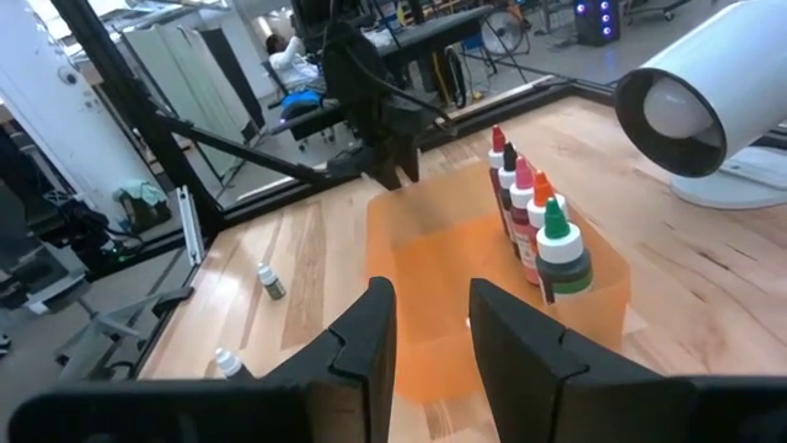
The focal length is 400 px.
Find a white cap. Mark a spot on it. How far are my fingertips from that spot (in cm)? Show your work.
Where the fingertips would meet: at (433, 292), depth ≈ 10.9 cm
White cap: at (561, 251), depth ≈ 24.7 cm
Ahead = object depth − fingertip depth = 24.7 − 10.9 = 13.8 cm
Right of the fingertips ≈ 9.2 cm
Down from the fingertips ≈ -0.2 cm
Straight-line distance = √(ahead² + right² + down²) = √(13.8² + 9.2² + (-0.2)²) = 16.6 cm
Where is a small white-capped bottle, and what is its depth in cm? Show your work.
Pixel: (268, 278)
Edge pixels: (259, 264), (281, 298)
Apparent size = √((281 − 259)² + (298 − 264)²) = 40 px
Physical size ≈ 5.0 cm
Depth = focal length × physical size ÷ apparent size = 400 × 5.0 ÷ 40 = 50.0 cm
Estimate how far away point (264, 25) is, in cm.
449.0
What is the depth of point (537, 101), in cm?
74.6
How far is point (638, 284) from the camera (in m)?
0.321
